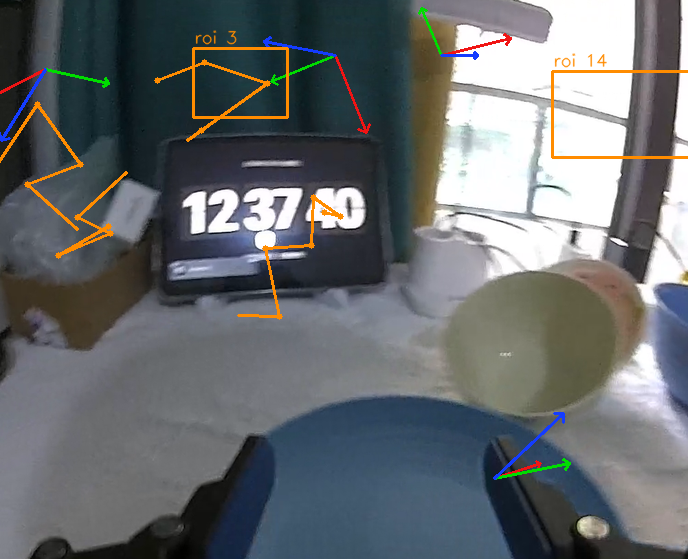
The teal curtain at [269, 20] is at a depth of 42.2 cm.
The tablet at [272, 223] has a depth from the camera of 43.3 cm.
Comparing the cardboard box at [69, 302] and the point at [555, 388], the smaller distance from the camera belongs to the point at [555, 388].
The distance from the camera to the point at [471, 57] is 177.3 cm.
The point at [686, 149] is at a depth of 169.1 cm.
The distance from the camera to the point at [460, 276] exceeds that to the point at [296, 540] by 27.7 cm.
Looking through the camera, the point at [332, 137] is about 46.0 cm away.
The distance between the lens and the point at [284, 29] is 43.1 cm.
